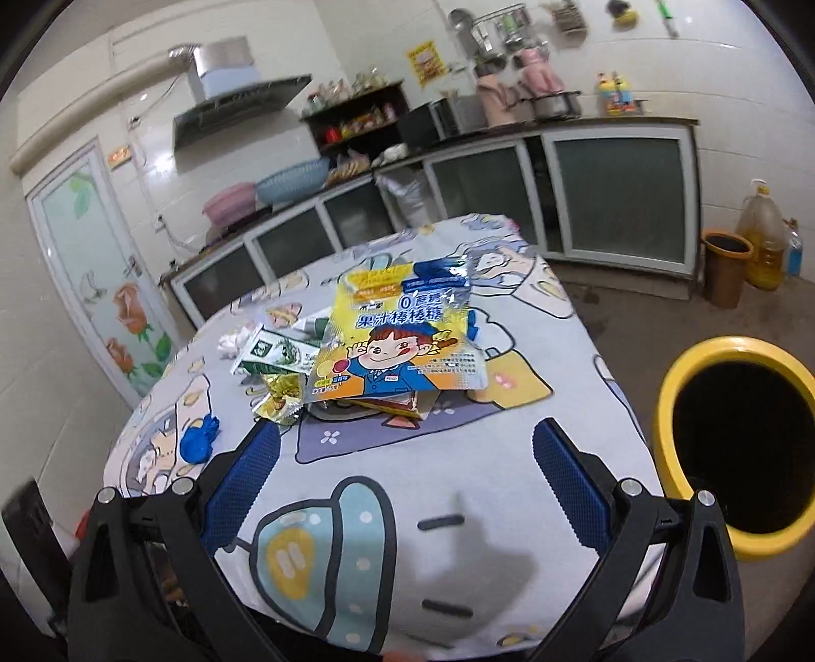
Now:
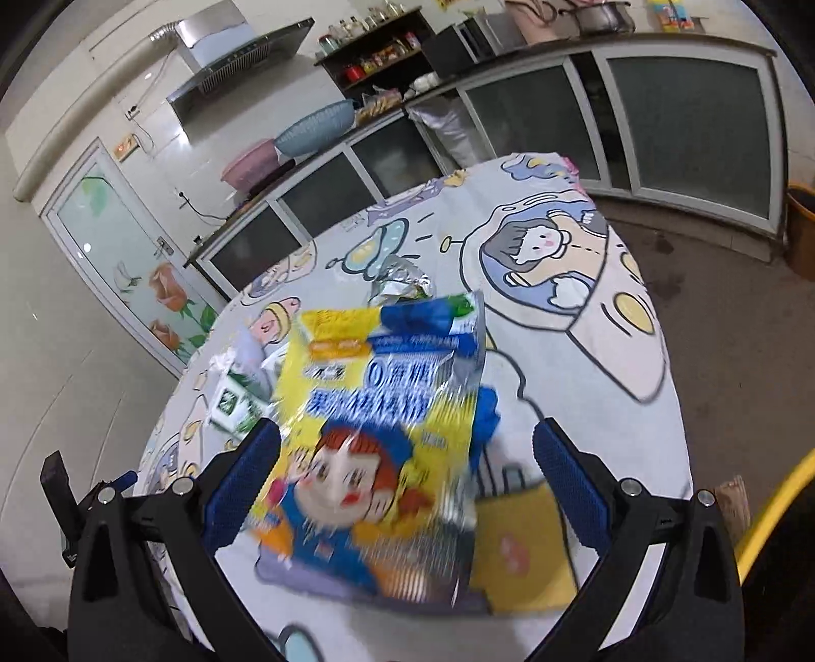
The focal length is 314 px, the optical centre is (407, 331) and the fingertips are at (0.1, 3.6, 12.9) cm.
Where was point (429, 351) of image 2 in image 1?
[439, 287]
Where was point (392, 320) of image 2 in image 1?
[420, 270]
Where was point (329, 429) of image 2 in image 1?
[377, 330]
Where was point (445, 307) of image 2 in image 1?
[452, 261]
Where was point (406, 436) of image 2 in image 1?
[431, 326]
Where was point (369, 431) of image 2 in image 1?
[406, 327]
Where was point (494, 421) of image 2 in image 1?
[476, 329]
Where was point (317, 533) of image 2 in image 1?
[383, 371]
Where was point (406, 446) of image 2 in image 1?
[432, 329]
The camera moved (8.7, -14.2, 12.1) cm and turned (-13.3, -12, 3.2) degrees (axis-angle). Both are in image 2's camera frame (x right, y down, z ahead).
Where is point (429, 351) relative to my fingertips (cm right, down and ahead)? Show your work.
In image 1: (439, 287)
Lens distortion: small
Corrected for the turn = (439, 287) rotated by (13.3, 12, -3.2) degrees = (508, 201)
Shift in y = 201 - 351 = -150 px
Pixels from centre = 201 - 331 = -130 px
Depth = (focal length * move down - pixels from centre * move ahead) / shift = (314 * (-14.2) - (-130) * 12.1) / (-150) = (-4458.8 - (-1573)) / (-150) = -2885.8 / (-150) = 19.2 cm
Right of the camera = (x - centre x) * depth / focal length = (429 - 407) * 19.2 / 314 = 1.3 cm
Down from the camera = (y - centre y) * depth / focal length = (351 - 331) * 19.2 / 314 = 1.2 cm
From the fingertips = (right, down, depth) - fingertips = (1.3, 1.2, 19.2) - (0.1, 3.6, 12.9) = (1.2, -2.4, 6.3) cm
Would the fingertips close on that exact spot? no
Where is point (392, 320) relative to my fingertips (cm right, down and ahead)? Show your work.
In image 1: (420, 270)
Lens distortion: small
Corrected for the turn = (420, 270) rotated by (13.3, 12, -3.2) degrees = (485, 183)
Shift in y = 183 - 320 = -137 px
Pixels from centre = 183 - 331 = -148 px
Depth = (focal length * move down - pixels from centre * move ahead) / shift = (314 * (-14.2) - (-148) * 12.1) / (-137) = (-4458.8 - (-1790.8)) / (-137) = -2668 / (-137) = 19.5 cm
Right of the camera = (x - centre x) * depth / focal length = (392 - 407) * 19.5 / 314 = -0.9 cm
Down from the camera = (y - centre y) * depth / focal length = (320 - 331) * 19.5 / 314 = -0.7 cm
From the fingertips = (right, down, depth) - fingertips = (-0.9, -0.7, 19.5) - (0.1, 3.6, 12.9) = (-1.0, -4.3, 6.6) cm
Would the fingertips close on that exact spot? no
